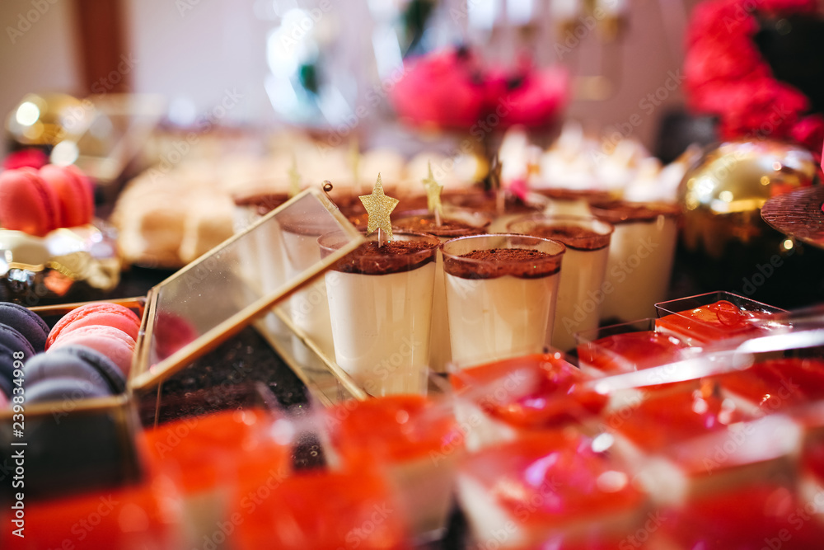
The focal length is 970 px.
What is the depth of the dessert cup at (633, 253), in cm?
56.5
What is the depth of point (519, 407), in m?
0.397
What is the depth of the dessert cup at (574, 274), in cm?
51.3
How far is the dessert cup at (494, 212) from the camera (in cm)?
58.7
